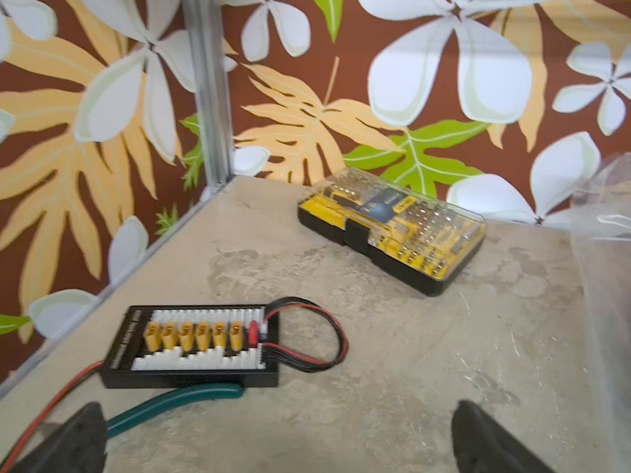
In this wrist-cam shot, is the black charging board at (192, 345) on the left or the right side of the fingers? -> left
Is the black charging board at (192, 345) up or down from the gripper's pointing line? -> down
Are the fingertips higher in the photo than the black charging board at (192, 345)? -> no
